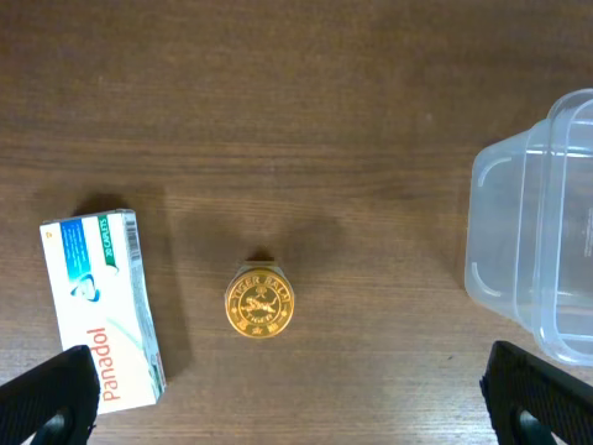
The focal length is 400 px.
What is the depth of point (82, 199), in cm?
26.9
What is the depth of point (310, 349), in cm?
28.1
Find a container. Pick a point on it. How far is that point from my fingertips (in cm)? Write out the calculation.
Where the fingertips would meet: at (291, 365), depth ~ 9.5 cm
Container: at (578, 266), depth ~ 29.4 cm
Forward = object depth - fingertip depth = 29.4 - 9.5 = 19.9 cm
Right of the fingertips ~ 21.0 cm
Down from the fingertips ~ -0.2 cm
Total distance = sqrt(forward**2 + right**2 + down**2) = sqrt(19.9**2 + 21.0**2 + (-0.2)**2) = 28.9 cm
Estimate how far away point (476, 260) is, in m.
0.287
